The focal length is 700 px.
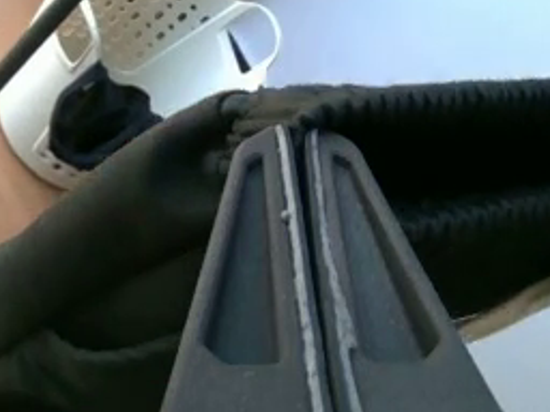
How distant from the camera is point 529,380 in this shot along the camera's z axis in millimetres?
1571

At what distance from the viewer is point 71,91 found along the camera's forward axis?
1.07 meters

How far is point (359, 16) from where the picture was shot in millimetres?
1572

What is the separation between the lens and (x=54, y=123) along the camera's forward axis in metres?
1.09

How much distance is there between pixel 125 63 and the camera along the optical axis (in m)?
1.46

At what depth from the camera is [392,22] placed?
60.57 inches

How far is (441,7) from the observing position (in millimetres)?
1472

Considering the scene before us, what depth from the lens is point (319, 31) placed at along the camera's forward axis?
1638 millimetres
